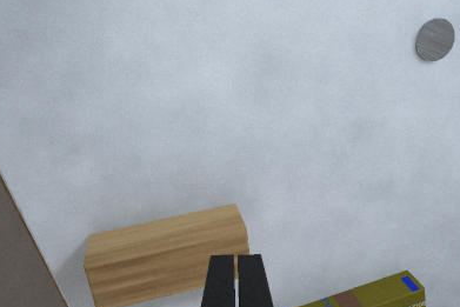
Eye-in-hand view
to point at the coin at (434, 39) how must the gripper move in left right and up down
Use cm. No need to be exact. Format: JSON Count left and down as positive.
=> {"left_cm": -12, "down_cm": -7}
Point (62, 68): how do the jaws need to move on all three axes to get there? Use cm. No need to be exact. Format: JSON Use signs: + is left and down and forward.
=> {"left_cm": 9, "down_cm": -6, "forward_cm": 9}
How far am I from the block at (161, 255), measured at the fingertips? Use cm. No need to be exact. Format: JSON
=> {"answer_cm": 9}
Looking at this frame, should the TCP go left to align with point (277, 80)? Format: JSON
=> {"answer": false}
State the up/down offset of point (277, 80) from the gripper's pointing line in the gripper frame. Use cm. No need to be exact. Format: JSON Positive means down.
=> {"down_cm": -5}
